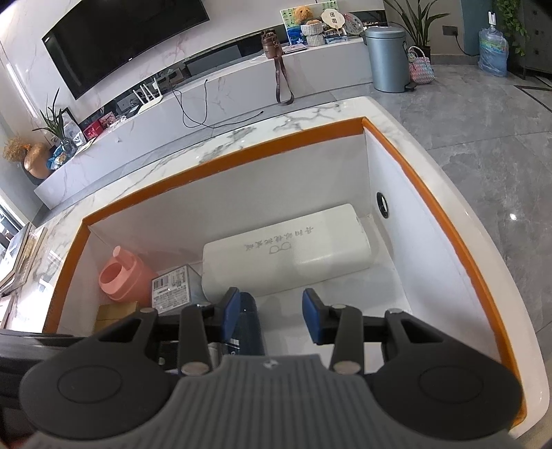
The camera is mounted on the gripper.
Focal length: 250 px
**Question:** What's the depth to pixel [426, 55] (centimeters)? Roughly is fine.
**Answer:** about 120 centimeters

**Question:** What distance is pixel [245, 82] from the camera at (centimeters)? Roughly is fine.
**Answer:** about 143 centimeters

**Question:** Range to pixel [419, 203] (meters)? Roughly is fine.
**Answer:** about 0.13 meters

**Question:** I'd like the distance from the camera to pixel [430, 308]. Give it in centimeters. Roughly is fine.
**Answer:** about 15 centimeters

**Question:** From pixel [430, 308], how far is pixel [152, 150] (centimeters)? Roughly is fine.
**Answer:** about 197 centimeters

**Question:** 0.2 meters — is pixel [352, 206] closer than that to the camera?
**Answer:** no

